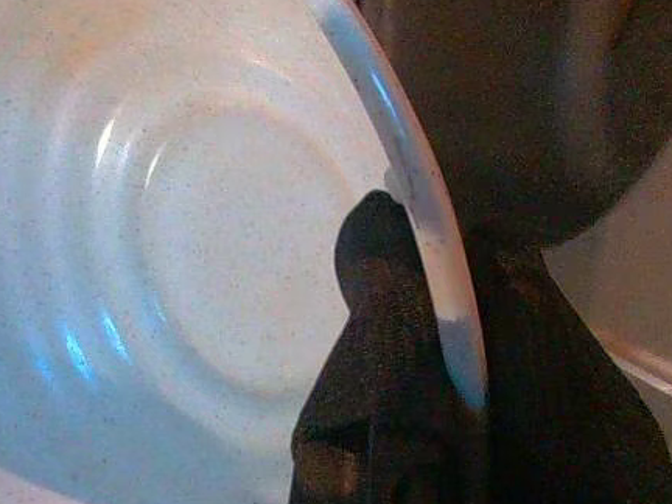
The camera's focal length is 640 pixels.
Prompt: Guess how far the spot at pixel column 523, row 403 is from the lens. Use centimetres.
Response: 6.3 centimetres, roughly.

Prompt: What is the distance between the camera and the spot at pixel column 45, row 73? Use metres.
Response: 0.147 metres.

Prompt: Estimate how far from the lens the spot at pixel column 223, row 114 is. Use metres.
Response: Maybe 0.133 metres.

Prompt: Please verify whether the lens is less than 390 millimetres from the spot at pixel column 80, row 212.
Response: Yes.

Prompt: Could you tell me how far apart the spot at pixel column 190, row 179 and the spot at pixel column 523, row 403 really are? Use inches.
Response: Around 4.1 inches.

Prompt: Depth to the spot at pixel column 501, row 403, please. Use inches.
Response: The depth is 2.6 inches.

